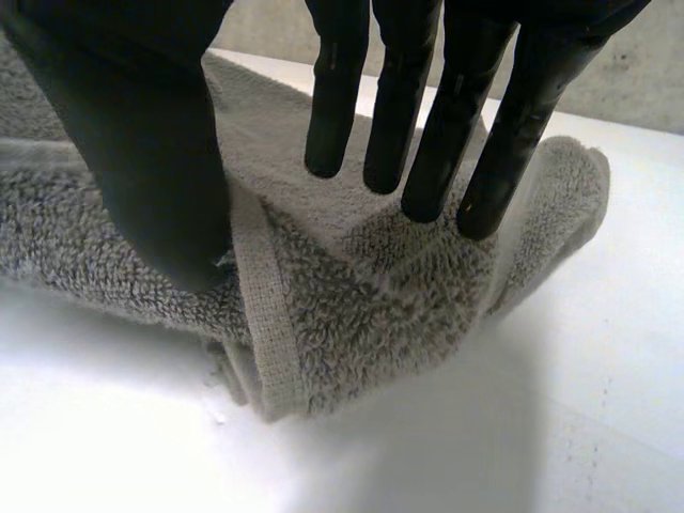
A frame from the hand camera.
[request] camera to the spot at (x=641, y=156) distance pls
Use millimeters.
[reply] approximately 480 mm
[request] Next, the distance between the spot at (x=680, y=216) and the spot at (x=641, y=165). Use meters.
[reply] approximately 0.095 m
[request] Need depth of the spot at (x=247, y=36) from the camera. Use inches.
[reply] approximately 32.7 in
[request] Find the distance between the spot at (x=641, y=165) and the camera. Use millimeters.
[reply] approximately 465 mm
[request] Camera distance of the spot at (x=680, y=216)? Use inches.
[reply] approximately 15.5 in
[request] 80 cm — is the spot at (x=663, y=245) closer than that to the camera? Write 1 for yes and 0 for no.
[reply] 1
